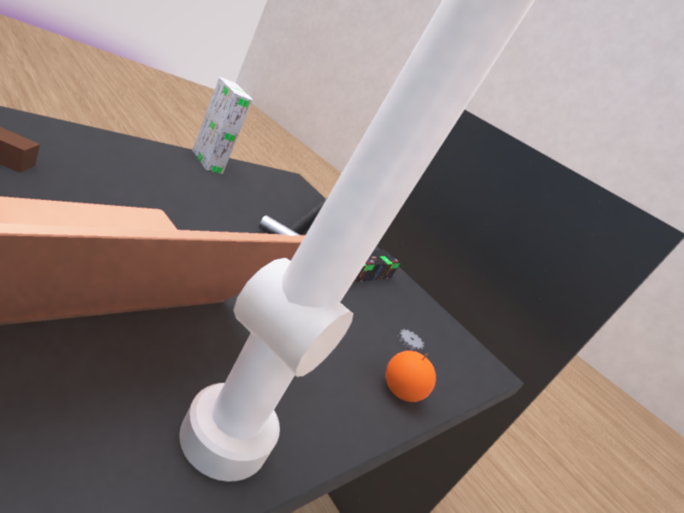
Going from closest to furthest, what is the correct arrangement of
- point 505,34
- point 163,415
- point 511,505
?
point 505,34 → point 163,415 → point 511,505

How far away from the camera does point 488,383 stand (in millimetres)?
735

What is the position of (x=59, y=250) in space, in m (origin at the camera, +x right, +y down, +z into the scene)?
(-0.184, -0.004, 0.288)

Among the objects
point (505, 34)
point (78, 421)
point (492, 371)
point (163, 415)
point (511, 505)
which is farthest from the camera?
point (511, 505)

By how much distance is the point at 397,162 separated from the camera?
0.917ft

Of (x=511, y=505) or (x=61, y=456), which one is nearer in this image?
(x=61, y=456)

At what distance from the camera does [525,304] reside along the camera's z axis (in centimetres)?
98.7

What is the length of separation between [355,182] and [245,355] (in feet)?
0.527

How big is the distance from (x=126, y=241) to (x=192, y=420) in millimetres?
160

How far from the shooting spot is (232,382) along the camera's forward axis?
0.356m

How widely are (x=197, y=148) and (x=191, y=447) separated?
28.87 inches

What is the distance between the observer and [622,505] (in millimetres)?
2089

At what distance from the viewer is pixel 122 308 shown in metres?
0.462

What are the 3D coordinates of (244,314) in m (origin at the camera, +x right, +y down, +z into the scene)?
(-0.073, 0.043, 0.330)

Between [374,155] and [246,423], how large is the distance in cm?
23.8

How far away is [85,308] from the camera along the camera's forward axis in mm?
423

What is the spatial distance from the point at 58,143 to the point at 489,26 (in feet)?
2.343

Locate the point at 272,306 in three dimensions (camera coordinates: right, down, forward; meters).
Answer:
(-0.050, 0.036, 0.317)

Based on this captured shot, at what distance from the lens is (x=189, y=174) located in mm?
859

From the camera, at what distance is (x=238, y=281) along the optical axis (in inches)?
19.70

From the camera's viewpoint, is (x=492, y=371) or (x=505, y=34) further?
(x=492, y=371)

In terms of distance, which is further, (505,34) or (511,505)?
(511,505)

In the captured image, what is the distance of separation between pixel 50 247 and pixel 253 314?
0.446 ft
